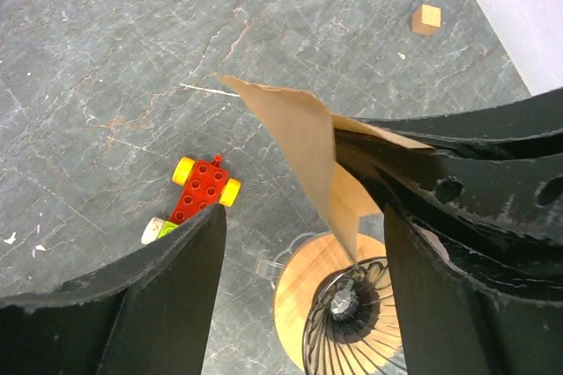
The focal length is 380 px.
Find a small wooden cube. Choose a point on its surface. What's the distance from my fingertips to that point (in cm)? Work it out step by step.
Where the fingertips would meet: at (303, 212), depth ≈ 14.9 cm
Small wooden cube: at (427, 14), depth ≈ 46.0 cm
Forward = object depth − fingertip depth = 46.0 − 14.9 = 31.1 cm
Right of the fingertips ≈ 14.7 cm
Down from the fingertips ≈ -20.1 cm
Straight-line distance = √(forward² + right² + down²) = √(31.1² + 14.7² + (-20.1)²) = 39.8 cm
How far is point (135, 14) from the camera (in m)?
0.39
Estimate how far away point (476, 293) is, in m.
0.07
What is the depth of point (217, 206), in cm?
14.5
